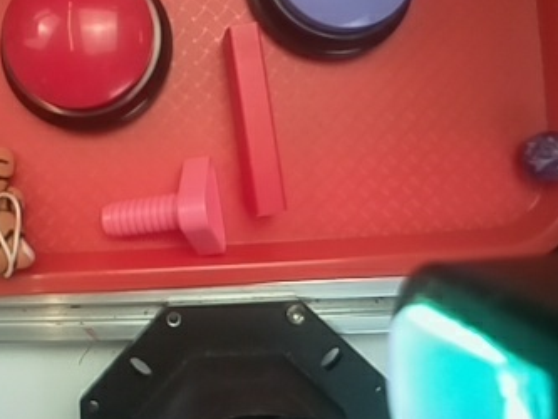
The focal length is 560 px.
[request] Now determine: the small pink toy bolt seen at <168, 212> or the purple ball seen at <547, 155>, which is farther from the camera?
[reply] Looks like the purple ball.
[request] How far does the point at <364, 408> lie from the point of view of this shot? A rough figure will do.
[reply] 285 mm from the camera.
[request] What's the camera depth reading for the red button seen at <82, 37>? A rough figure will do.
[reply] Around 240 mm.
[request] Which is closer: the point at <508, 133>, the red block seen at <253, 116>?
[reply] The red block seen at <253, 116>, by the look of it.
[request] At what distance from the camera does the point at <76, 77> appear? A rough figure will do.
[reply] Roughly 244 mm.
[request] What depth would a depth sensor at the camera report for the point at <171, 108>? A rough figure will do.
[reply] Its depth is about 282 mm.
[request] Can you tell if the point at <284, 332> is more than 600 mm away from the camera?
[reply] Nope.
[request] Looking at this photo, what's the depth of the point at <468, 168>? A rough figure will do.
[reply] That's 313 mm.
